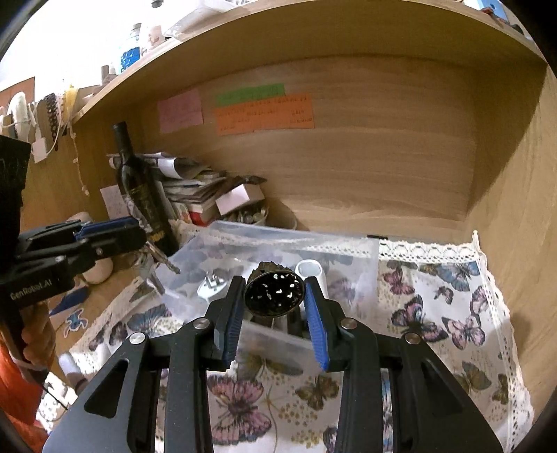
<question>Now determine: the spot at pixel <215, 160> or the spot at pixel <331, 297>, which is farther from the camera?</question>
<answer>the spot at pixel <215, 160></answer>
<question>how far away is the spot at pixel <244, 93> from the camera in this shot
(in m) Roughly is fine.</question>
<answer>0.35 metres</answer>
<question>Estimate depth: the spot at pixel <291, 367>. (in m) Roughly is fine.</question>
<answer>0.20 metres</answer>
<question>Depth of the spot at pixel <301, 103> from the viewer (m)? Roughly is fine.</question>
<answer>0.33 metres</answer>
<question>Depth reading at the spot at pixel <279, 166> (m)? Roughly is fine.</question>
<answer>0.41 metres</answer>
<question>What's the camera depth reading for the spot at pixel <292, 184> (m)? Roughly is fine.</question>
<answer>0.42 metres</answer>
